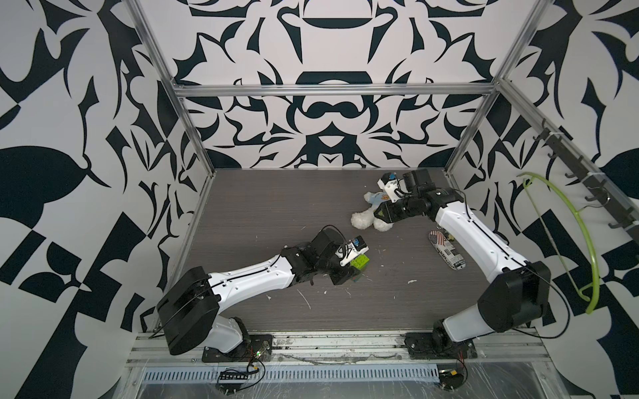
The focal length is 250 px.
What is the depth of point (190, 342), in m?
0.429
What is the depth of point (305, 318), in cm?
81.5
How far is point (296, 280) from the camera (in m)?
0.586
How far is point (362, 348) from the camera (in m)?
0.766
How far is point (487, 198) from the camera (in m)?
1.007
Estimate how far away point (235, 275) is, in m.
0.485
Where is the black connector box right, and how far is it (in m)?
(448, 378), 0.738 m
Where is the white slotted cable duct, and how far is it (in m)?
(352, 371), 0.720 m
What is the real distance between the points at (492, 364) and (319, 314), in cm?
52.2
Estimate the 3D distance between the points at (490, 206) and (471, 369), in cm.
57.4
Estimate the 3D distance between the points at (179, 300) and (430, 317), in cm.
74.3
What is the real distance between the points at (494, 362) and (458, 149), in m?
0.832
